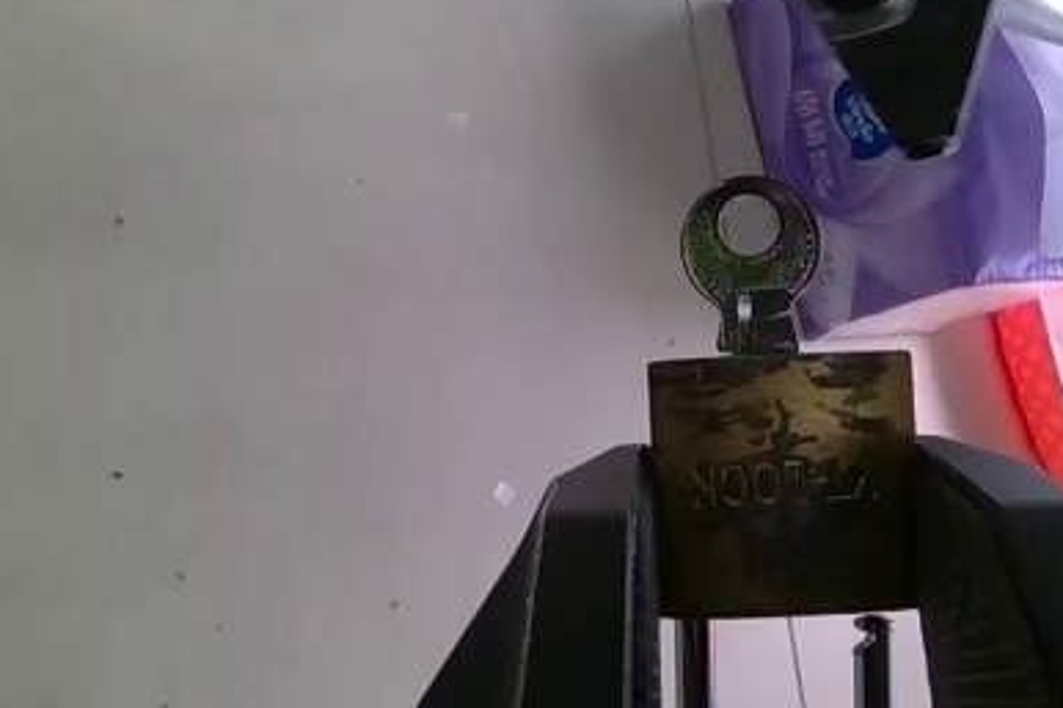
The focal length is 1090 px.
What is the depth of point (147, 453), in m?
0.206
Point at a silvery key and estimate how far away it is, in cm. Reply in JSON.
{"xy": [747, 268], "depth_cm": 10.7}
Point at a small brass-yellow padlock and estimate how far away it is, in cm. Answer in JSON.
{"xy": [780, 477], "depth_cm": 9.6}
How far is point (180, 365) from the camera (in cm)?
21.6
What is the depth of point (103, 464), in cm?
19.9
